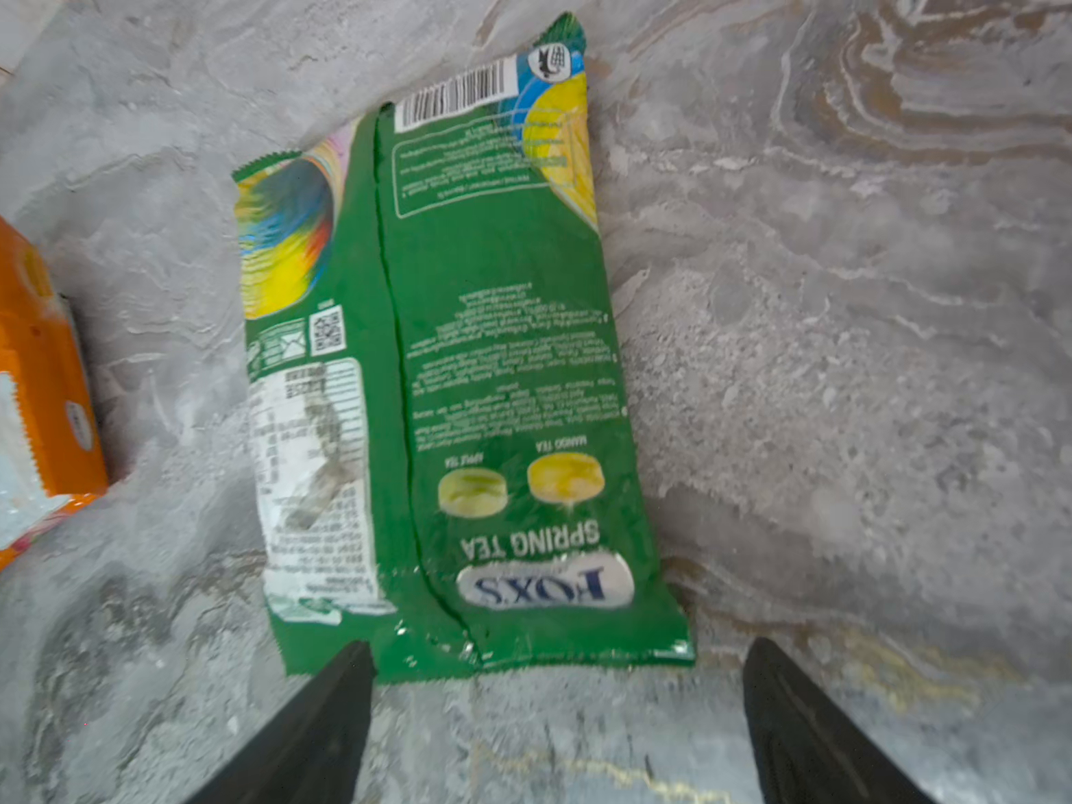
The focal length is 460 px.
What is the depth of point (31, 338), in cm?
19.7
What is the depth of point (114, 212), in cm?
22.5
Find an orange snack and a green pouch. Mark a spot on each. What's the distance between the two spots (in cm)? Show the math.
Orange snack: at (15, 443), depth ≈ 18.9 cm
Green pouch: at (458, 541), depth ≈ 11.4 cm
Gap across the image ≈ 20.0 cm
Depth gap = 18.9 - 11.4 = 7.5 cm
Total distance = √(gap across the image² + depth gap²) = √(20.0² + 7.5²) = 21.4 cm
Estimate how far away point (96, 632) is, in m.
0.20
